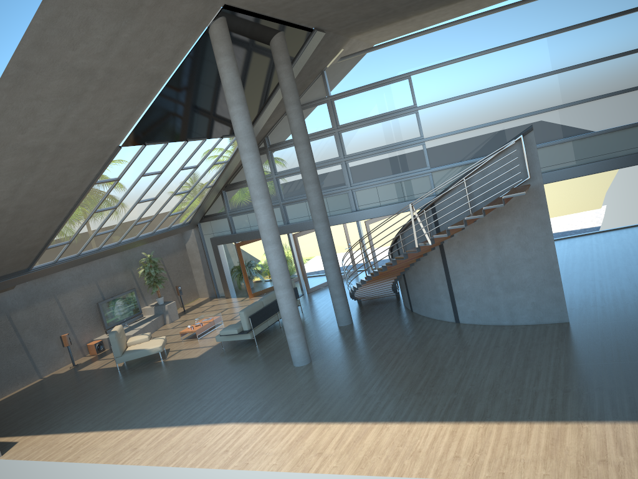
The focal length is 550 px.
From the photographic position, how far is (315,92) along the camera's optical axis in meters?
16.6

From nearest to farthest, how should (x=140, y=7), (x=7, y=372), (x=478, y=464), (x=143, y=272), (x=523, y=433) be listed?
(x=478, y=464) → (x=523, y=433) → (x=140, y=7) → (x=7, y=372) → (x=143, y=272)

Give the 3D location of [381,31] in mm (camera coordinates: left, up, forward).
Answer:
(-1782, 5912, 15722)

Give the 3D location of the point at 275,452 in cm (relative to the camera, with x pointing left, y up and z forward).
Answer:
(63, -305, 792)

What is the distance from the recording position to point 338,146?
16.6 meters

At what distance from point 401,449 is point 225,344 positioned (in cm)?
775

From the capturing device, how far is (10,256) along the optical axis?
12.9 metres

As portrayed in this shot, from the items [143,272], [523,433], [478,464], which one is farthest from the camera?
[143,272]

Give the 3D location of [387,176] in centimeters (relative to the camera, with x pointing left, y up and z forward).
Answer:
(-202, 185, 1618)

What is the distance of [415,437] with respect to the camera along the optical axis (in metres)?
7.40

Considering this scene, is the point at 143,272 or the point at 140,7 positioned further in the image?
the point at 143,272

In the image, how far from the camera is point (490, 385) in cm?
838

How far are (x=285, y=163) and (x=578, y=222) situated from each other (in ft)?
32.3

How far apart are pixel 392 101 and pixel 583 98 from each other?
16.2 feet

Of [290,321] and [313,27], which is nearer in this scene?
[290,321]

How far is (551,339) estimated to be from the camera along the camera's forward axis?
9.52 metres

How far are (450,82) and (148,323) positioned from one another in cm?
1149

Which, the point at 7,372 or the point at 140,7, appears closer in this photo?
the point at 140,7

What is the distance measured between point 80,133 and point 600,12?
12.6 m

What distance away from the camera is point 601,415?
6.87 metres

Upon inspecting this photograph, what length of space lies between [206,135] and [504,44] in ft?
26.9

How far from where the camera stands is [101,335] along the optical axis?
17126 mm

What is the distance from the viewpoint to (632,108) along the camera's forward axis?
1404 centimetres
